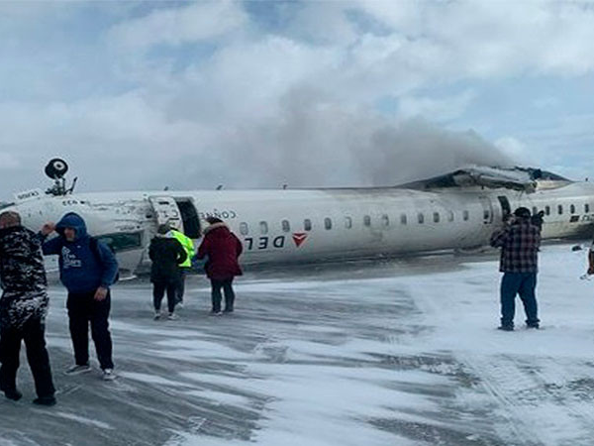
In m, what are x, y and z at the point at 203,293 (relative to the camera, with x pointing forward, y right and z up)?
(15.05, -1.88, -1.43)

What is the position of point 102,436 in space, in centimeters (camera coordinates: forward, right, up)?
(582, -150, -165)

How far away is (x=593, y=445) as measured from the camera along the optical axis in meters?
5.44

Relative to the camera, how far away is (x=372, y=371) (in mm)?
7900

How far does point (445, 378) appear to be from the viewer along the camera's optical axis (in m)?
7.55

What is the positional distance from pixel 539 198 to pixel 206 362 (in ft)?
62.7

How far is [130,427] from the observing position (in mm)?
6038

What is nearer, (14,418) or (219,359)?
(14,418)

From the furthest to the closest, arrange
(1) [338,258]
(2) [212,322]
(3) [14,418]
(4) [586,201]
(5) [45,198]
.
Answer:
(4) [586,201] → (1) [338,258] → (5) [45,198] → (2) [212,322] → (3) [14,418]

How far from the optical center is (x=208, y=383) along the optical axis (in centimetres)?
751

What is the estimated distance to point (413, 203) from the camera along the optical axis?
22.3m

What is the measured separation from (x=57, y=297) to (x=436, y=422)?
33.6ft

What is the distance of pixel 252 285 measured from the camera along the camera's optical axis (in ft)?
53.8

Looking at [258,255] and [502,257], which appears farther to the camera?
[258,255]

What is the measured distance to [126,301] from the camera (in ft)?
45.1

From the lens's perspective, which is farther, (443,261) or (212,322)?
(443,261)

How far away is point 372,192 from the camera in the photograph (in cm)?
2231

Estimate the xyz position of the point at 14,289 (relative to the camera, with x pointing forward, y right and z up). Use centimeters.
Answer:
(642, -240, -57)

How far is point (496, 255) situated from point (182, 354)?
16229mm

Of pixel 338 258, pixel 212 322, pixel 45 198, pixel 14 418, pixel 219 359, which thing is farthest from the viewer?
pixel 338 258

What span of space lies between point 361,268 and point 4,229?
47.6 feet

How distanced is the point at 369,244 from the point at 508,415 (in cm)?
1514

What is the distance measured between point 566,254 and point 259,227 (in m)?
9.39
